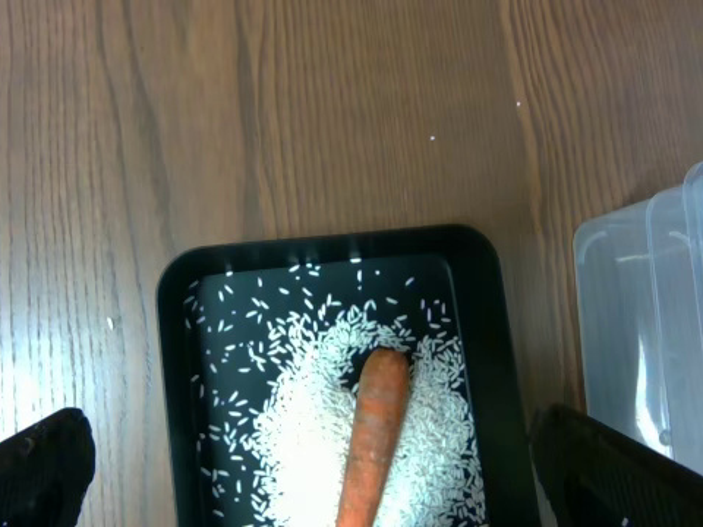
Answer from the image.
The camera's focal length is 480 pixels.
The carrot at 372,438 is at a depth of 25.8 cm.
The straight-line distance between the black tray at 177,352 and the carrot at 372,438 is 11.5 cm.
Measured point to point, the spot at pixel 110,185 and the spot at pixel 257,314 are 11.4 cm apart.
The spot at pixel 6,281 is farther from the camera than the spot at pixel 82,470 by 15.4 cm.
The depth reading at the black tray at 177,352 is 25.0 cm.
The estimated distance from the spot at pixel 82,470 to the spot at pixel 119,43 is 27.2 cm.
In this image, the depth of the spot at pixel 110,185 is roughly 26.5 cm.
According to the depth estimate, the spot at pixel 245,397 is 26.7 cm from the camera.
